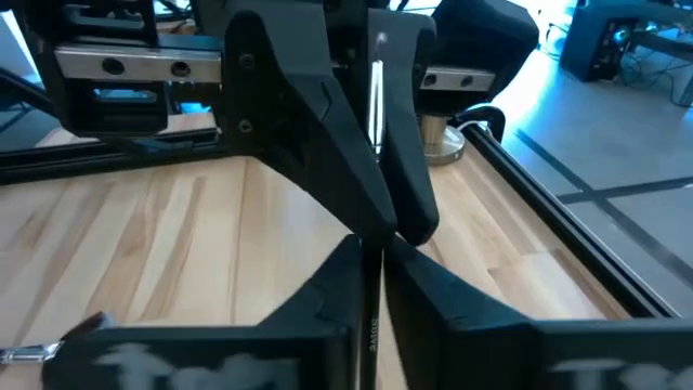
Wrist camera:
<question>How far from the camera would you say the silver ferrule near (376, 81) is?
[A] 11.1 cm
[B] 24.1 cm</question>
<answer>A</answer>
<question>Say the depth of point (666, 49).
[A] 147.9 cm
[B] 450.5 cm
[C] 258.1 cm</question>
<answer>C</answer>
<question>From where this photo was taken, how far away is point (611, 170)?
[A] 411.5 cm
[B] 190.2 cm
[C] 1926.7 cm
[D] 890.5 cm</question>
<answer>B</answer>
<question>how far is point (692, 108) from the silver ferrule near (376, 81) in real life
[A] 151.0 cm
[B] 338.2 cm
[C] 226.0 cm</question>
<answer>B</answer>
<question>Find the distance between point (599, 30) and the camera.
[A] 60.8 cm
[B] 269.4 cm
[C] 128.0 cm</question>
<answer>B</answer>
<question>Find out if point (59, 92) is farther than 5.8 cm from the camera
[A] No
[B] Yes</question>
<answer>B</answer>
